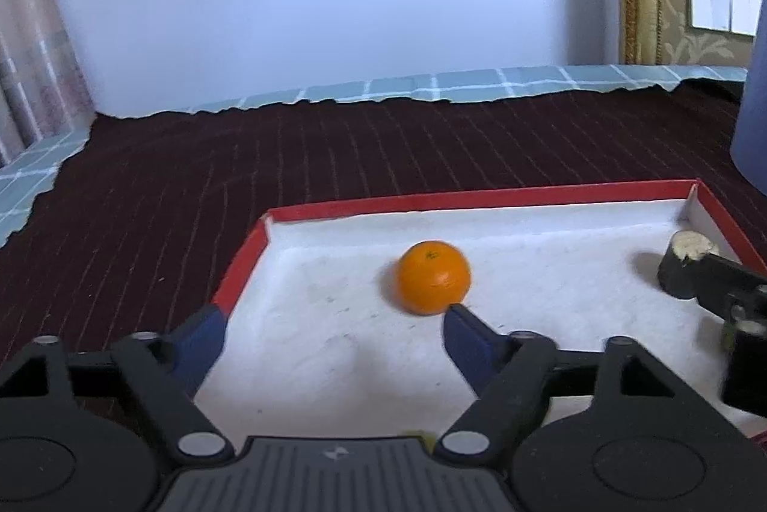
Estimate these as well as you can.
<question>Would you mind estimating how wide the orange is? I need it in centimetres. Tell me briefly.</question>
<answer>4.3 centimeters</answer>
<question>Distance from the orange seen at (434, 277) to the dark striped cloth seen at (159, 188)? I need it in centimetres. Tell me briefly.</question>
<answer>Around 31.5 centimeters.</answer>
